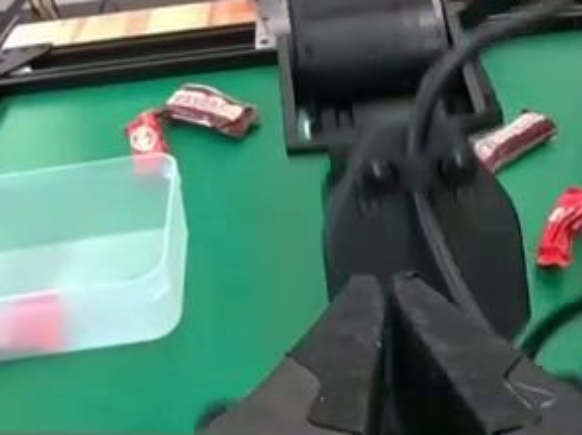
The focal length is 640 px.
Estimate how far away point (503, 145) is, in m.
0.510
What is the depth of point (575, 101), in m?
0.567
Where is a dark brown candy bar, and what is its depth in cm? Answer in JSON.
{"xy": [529, 131], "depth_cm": 51.6}
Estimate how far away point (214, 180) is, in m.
0.533
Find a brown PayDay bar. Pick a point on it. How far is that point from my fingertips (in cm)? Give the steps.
Where the fingertips would meet: pixel (386, 302), depth ≈ 11.0 cm
Brown PayDay bar: pixel (198, 105), depth ≈ 58.2 cm
Ahead = object depth − fingertip depth = 58.2 − 11.0 = 47.2 cm
Right of the fingertips ≈ -12.6 cm
Down from the fingertips ≈ -9.6 cm
Distance = √(ahead² + right² + down²) = √(47.2² + (-12.6)² + (-9.6)²) = 49.8 cm
